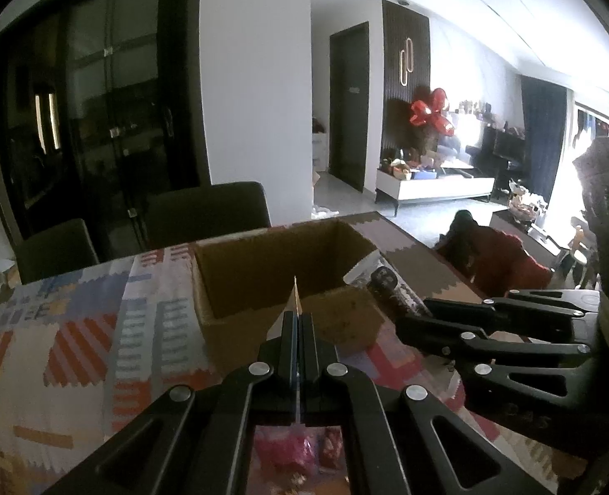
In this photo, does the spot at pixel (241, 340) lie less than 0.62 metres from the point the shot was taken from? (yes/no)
yes

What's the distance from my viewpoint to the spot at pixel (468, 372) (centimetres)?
8

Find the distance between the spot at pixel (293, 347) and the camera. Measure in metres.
0.09

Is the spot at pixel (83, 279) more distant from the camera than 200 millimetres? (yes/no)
yes

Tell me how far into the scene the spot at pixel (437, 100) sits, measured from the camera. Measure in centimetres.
221

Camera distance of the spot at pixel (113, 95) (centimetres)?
90

